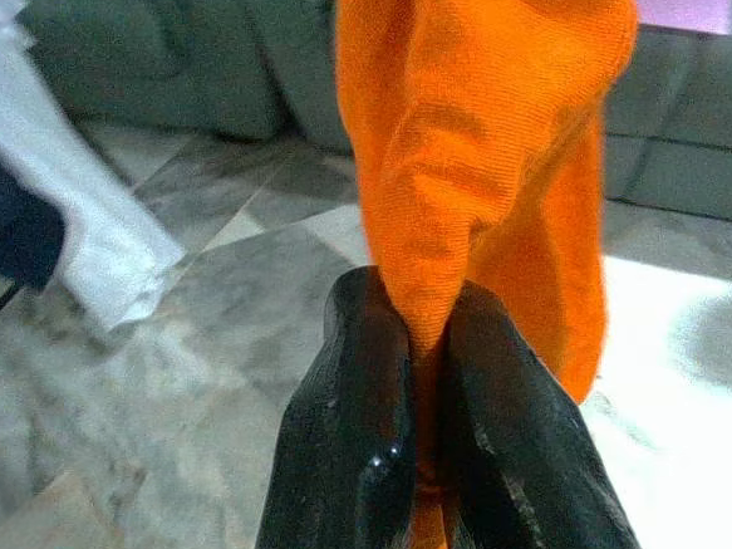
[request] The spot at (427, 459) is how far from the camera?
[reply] Approx. 8 cm
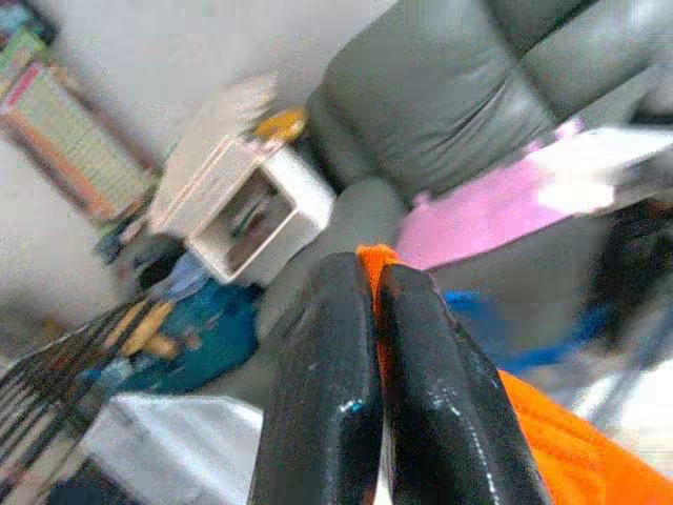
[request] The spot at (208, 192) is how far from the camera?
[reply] Approx. 119 cm
